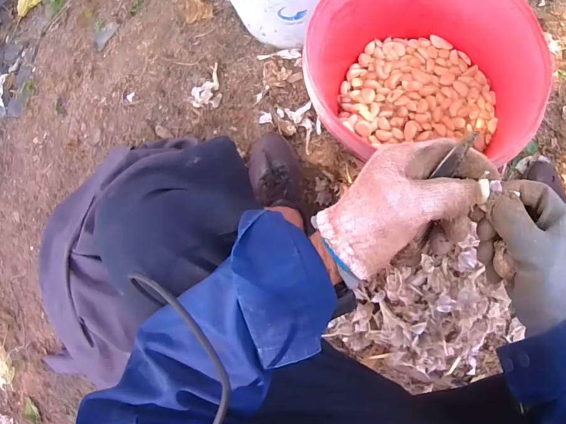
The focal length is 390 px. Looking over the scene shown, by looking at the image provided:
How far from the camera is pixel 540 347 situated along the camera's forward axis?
25.4 cm

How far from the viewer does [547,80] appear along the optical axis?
37.0cm

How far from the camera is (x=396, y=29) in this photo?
58.8 centimetres

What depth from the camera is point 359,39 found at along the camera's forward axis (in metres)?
0.594

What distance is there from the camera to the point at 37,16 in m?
0.929

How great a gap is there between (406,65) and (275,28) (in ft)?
0.752

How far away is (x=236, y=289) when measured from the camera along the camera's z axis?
29.7 centimetres

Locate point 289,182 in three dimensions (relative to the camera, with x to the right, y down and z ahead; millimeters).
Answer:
(12, -55, 722)

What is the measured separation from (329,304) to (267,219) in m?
0.090

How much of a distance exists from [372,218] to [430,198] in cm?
4.5

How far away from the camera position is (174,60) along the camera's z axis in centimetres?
86.0

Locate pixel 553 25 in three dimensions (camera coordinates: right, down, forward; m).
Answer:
(0.598, -0.437, 0.654)

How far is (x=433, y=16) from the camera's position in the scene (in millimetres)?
540

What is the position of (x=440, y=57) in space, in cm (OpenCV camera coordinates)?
(25.7, -26.3, 57.9)

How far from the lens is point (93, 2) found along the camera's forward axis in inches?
36.41
